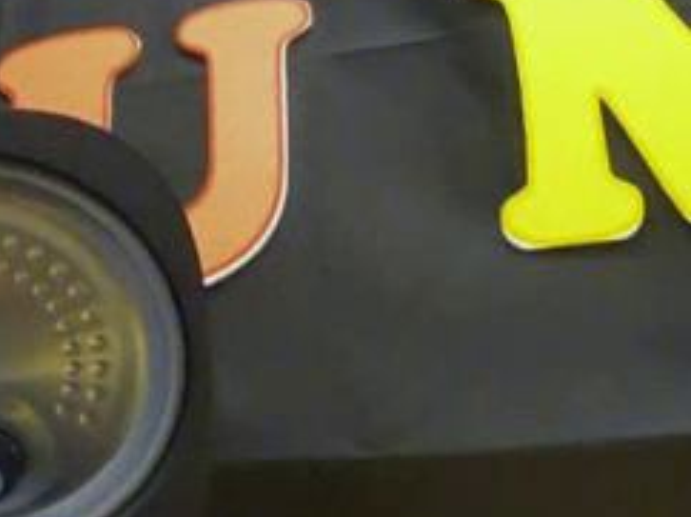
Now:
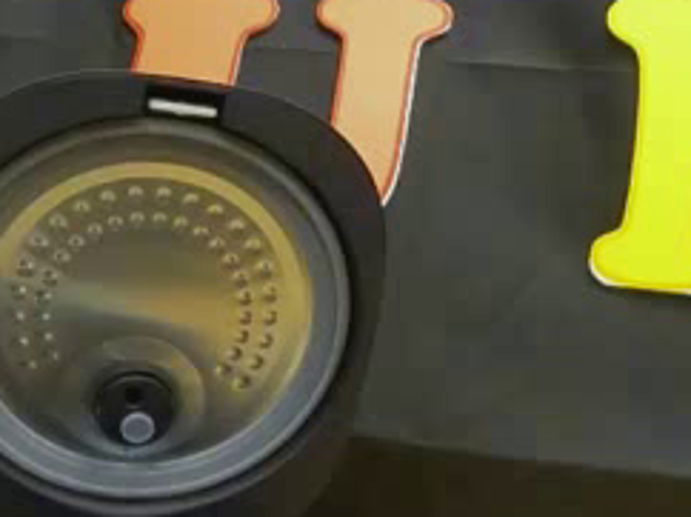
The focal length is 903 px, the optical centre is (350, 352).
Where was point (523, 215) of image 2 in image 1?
[425, 195]
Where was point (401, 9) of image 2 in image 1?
[259, 15]
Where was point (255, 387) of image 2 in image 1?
[104, 419]
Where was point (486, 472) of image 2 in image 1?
[445, 472]
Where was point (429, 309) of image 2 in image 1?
[347, 312]
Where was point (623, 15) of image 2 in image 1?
out of view
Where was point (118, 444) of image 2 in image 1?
out of view
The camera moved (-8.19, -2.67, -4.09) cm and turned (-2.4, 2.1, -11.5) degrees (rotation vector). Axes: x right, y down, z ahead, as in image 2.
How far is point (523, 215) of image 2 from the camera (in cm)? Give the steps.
In image 1: (425, 195)
Lens distortion: too large to triangulate
Estimated depth ≈ 72.2 cm
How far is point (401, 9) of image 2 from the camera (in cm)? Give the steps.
In image 1: (259, 15)
Lens distortion: too large to triangulate
Estimated depth ≈ 75.8 cm
